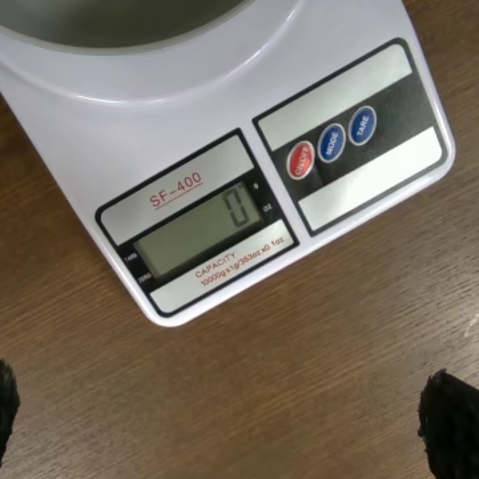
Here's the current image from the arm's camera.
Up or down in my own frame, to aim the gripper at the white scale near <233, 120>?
The gripper should go up.
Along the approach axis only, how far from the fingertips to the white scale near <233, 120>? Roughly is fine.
10 centimetres more.
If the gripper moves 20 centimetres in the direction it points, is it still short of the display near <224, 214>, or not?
no
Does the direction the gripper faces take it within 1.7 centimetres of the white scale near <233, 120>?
no
